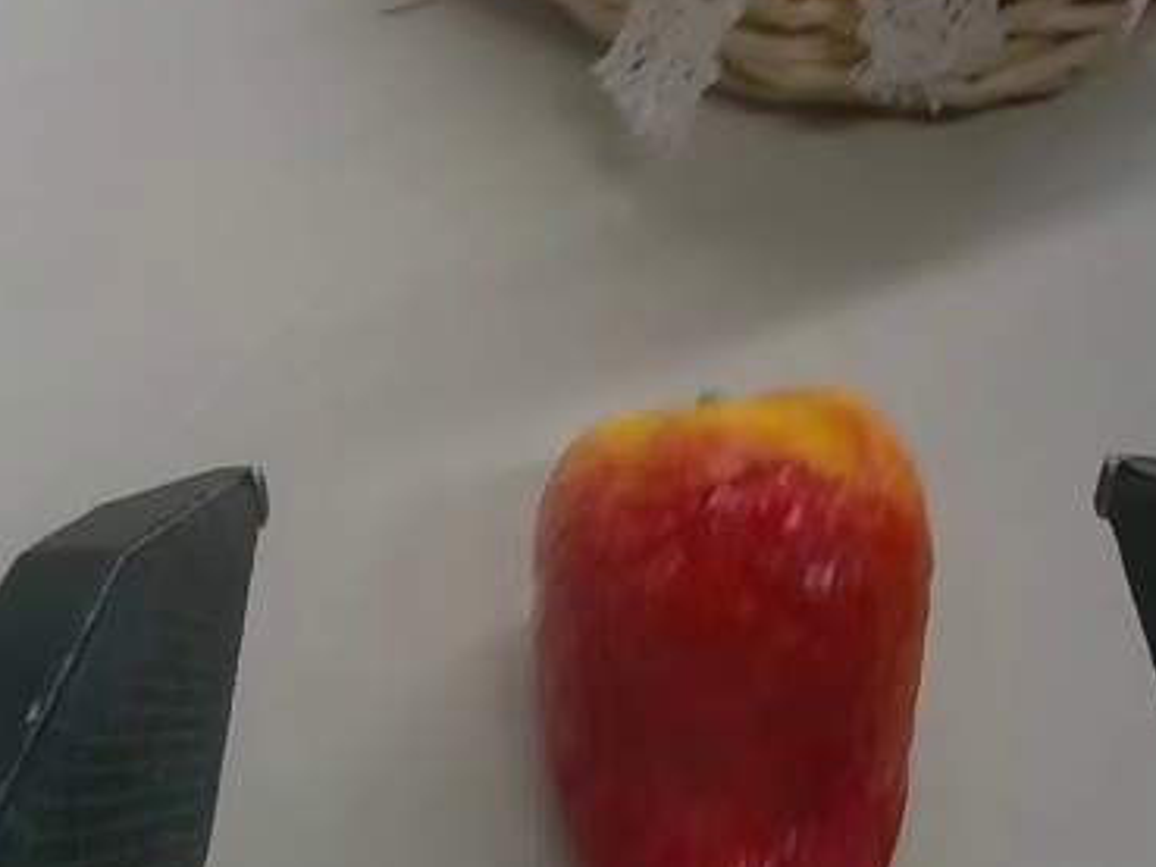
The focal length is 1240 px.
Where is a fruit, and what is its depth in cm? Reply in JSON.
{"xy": [734, 677], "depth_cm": 12.7}
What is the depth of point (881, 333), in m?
0.206
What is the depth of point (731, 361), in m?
0.200
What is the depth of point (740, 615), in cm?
12.7
